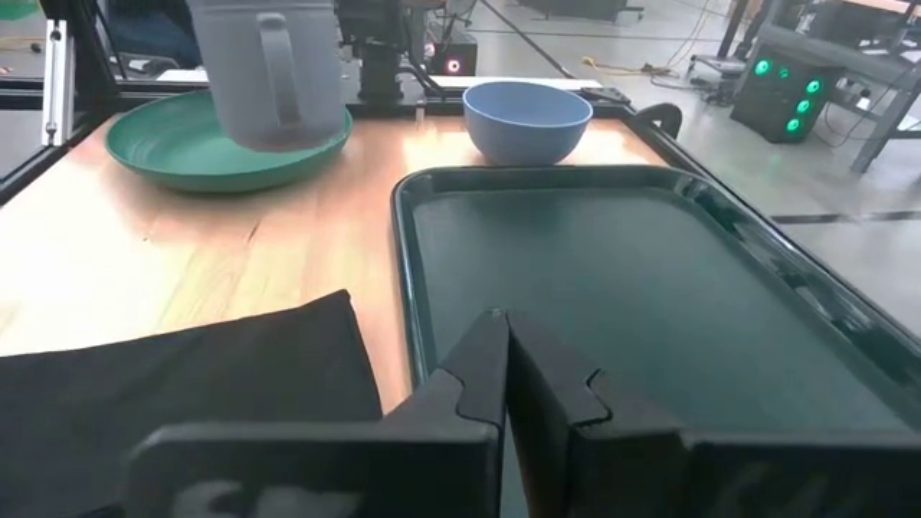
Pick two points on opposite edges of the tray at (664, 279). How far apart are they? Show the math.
Real size ~ 35.8 cm
Edge pixels: (403, 283), (877, 308)
Size in pixels = sqrt((877 - 403)**2 + (308 - 283)**2) = 475 px
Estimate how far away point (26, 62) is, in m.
2.843
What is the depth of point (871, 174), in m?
2.538
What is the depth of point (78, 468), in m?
0.234
